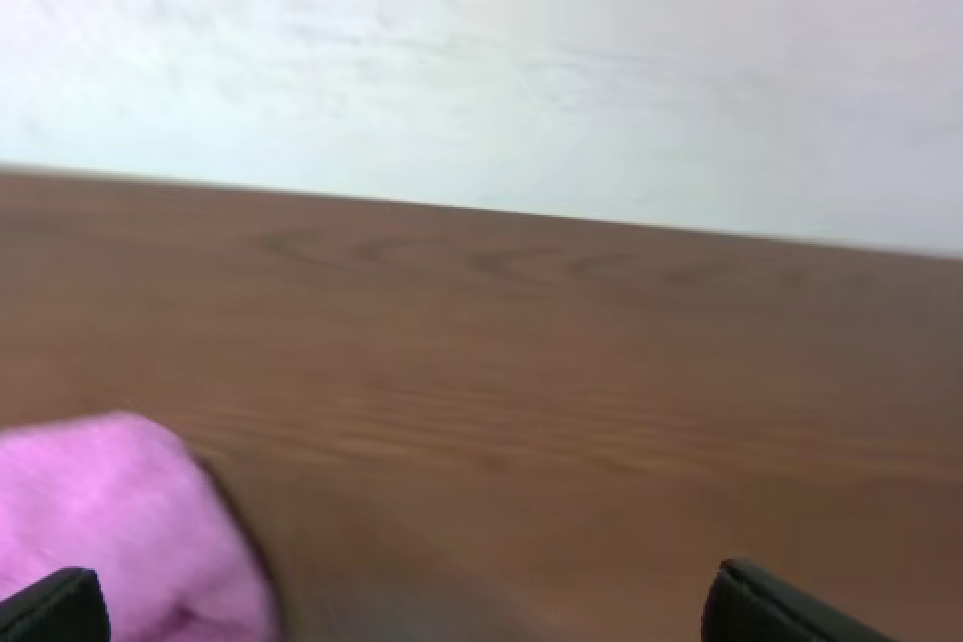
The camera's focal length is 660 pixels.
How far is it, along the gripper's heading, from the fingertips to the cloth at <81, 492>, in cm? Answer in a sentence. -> The approach depth from the fingertips to the cloth at <81, 492> is about 15.8 centimeters.
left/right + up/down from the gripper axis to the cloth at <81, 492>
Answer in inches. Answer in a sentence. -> The alignment correction needed for the cloth at <81, 492> in gripper coordinates is 5.3 inches to the left and 4.0 inches down.
